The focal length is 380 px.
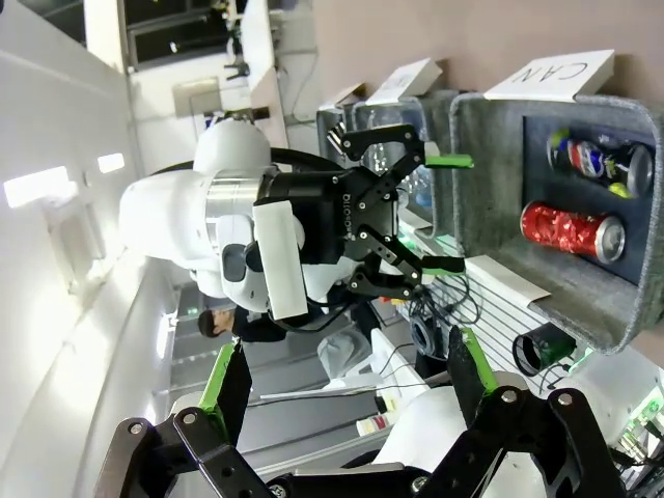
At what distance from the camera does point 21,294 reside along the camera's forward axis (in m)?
1.636

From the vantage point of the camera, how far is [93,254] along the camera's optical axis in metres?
2.855

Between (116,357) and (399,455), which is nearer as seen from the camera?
(399,455)

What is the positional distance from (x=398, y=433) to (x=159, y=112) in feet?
17.541

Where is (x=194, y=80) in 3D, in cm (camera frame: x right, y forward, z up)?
(-187.4, 451.1, 238.4)

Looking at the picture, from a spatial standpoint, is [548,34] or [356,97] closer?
[548,34]

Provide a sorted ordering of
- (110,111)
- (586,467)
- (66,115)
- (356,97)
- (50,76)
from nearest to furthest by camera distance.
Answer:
(586,467) < (356,97) < (50,76) < (66,115) < (110,111)

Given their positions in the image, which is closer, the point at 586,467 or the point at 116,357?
the point at 586,467

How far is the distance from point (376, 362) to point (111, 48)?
431.6cm

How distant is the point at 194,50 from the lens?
4.121 m

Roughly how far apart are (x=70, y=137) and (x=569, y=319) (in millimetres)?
3728

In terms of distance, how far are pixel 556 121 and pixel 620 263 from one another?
18.0 centimetres

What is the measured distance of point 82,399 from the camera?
1968 mm

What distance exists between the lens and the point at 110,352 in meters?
2.658

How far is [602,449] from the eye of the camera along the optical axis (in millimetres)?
66

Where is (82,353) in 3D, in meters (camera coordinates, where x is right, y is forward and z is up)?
(-1.760, 2.191, -0.682)

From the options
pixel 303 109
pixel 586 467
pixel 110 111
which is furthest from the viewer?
pixel 110 111

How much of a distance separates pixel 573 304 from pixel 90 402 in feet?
8.915

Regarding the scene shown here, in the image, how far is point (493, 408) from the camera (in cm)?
9.1

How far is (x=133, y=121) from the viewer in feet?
14.967

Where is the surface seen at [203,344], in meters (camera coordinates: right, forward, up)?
(-1.645, 4.550, -1.132)

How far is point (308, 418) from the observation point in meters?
3.583

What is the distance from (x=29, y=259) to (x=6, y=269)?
11.33 inches
